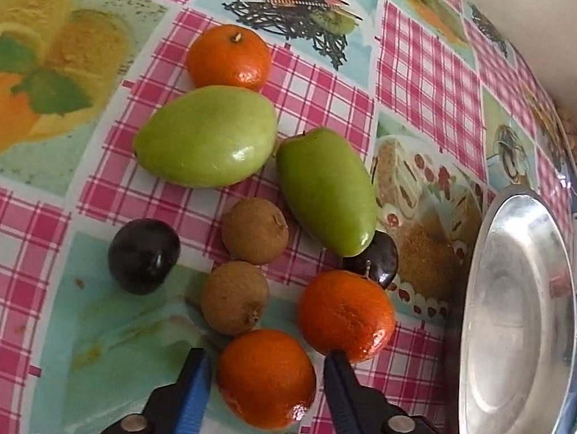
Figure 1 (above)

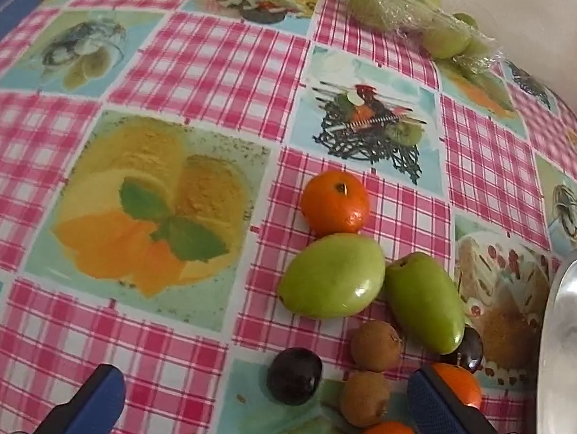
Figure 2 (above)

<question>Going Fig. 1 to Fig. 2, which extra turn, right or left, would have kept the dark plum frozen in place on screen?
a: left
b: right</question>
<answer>b: right</answer>
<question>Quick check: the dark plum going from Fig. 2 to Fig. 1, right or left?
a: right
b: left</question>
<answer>b: left</answer>
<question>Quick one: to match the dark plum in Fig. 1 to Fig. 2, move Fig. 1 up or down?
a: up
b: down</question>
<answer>b: down</answer>
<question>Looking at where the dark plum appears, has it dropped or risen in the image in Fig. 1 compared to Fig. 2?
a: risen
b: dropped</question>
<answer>a: risen</answer>
